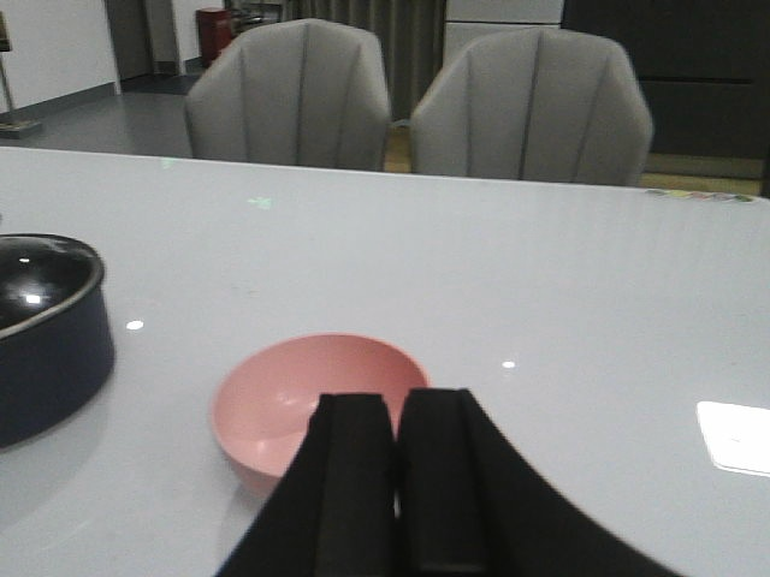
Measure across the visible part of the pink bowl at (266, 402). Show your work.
Physical size ~ 13.6 cm
Opposite edges: (218, 441), (404, 354)
Apparent size = sqrt((404 - 218)**2 + (441 - 354)**2) = 205 px
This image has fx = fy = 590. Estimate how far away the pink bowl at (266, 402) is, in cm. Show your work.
Depth = focal length * physical size / apparent size = 590 * 13.6 / 205 = 39.1 cm
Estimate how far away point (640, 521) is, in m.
0.357
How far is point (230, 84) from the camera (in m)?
1.343
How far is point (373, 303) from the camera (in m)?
0.579
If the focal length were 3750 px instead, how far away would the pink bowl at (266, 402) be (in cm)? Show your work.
Depth = focal length * physical size / apparent size = 3750 * 13.6 / 205 = 248.8 cm
